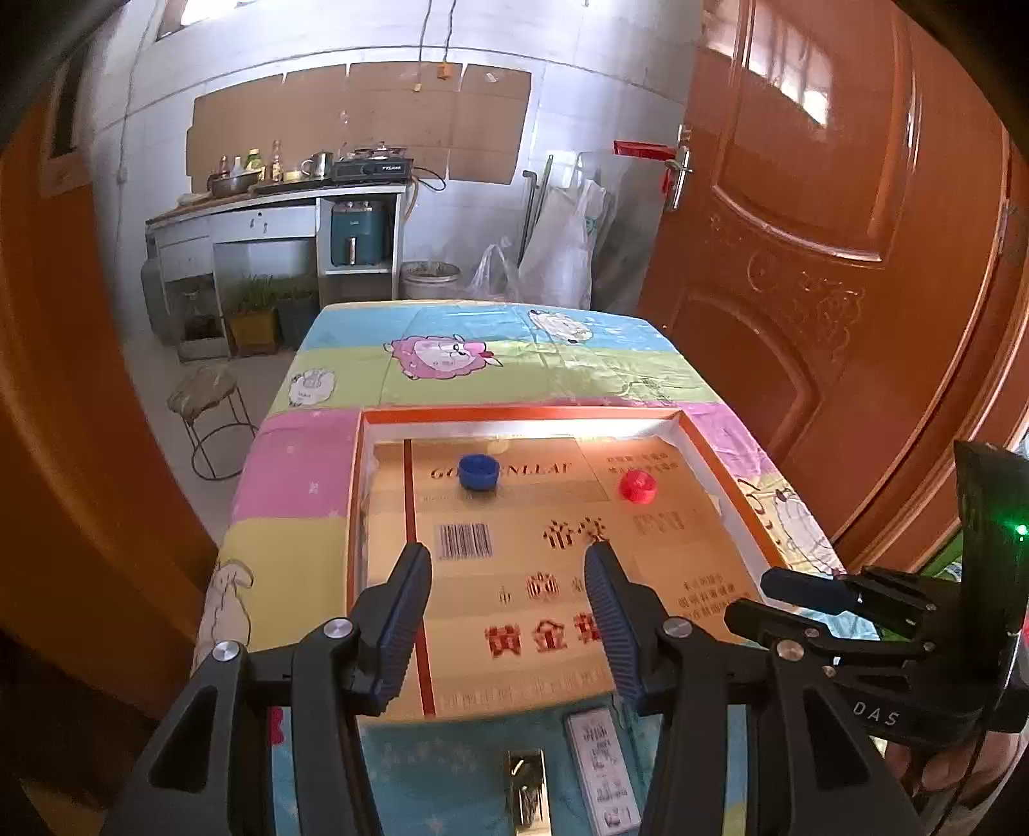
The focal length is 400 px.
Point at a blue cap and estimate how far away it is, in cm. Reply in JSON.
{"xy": [476, 471], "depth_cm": 28.9}
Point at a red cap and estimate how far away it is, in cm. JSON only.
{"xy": [637, 484], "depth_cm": 30.2}
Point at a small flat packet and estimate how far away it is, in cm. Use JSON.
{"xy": [602, 769], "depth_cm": 15.2}
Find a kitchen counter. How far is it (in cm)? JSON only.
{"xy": [276, 206], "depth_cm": 112.3}
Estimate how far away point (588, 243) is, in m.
1.278
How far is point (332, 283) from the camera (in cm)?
147.2
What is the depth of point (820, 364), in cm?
51.4
